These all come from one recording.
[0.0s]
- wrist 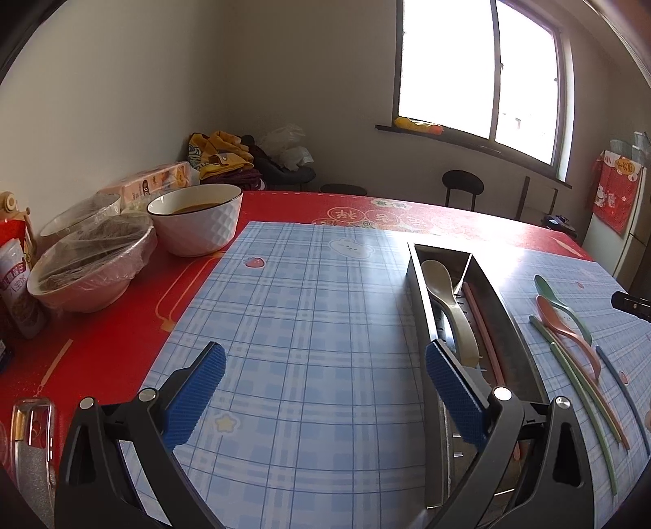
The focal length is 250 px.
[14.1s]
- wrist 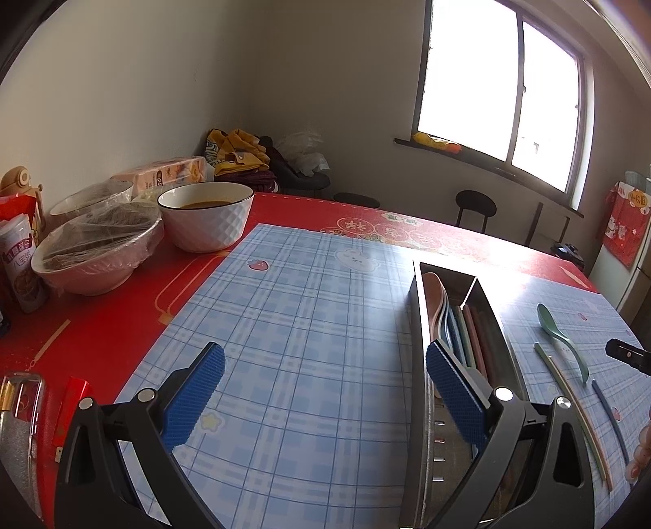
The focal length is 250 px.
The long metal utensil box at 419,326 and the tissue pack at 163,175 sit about 61.3 centimeters from each other.
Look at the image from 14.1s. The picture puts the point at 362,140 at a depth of 112.7 centimeters.
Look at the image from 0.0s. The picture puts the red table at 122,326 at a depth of 19.6 centimeters.
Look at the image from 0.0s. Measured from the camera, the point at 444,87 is 104.1 centimeters away.
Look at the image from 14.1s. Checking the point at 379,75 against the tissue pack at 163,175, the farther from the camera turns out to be the point at 379,75.
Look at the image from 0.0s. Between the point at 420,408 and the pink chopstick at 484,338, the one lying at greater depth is the pink chopstick at 484,338.
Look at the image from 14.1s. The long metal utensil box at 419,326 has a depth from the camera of 20.7 centimeters.
